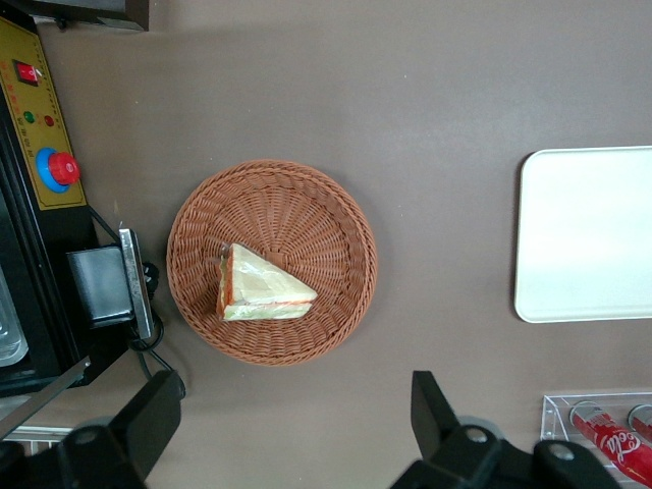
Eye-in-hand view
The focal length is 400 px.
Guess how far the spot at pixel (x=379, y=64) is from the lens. Its depth is about 55.1cm.
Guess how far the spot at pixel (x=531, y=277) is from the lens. Its depth is about 60.6cm.
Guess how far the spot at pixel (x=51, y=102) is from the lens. Its depth is about 52.7cm.
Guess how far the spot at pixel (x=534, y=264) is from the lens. Its depth is about 60.2cm.
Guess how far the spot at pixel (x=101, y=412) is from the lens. Its depth is about 64.6cm.
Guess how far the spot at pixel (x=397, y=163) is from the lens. Its depth is about 57.7cm.
